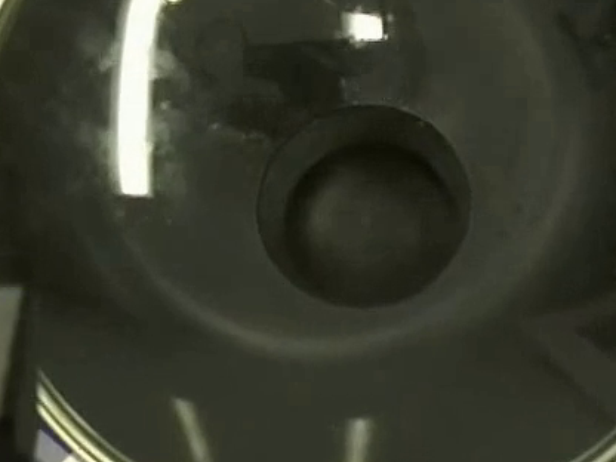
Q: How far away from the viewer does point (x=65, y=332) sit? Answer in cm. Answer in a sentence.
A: Judging by eye, point (x=65, y=332) is 38.5cm from the camera.
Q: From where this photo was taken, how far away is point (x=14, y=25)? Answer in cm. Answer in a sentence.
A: Along the camera's viewing axis, point (x=14, y=25) is 33.7cm out.
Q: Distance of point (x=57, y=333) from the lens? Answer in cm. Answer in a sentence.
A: The camera is separated from point (x=57, y=333) by 38.3cm.
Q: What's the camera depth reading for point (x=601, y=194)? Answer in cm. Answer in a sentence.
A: From the lens, point (x=601, y=194) is about 40.3cm away.
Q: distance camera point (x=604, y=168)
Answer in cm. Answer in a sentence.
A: Measured from the camera, point (x=604, y=168) is 40.1cm away.
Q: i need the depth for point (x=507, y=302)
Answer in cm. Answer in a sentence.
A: Along the camera's viewing axis, point (x=507, y=302) is 42.7cm out.
